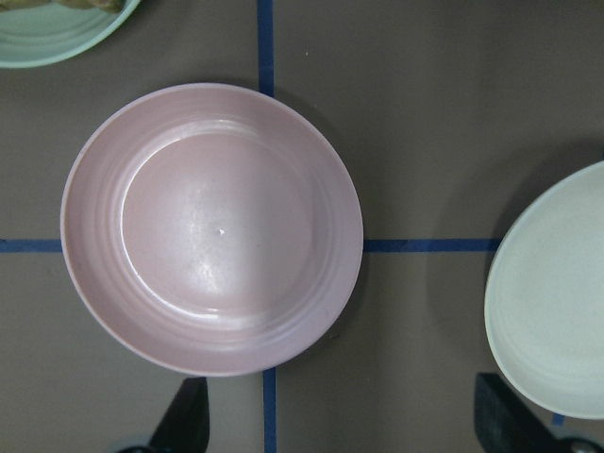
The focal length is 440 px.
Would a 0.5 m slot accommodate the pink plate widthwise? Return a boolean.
true
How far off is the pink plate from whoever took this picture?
around 0.323 m
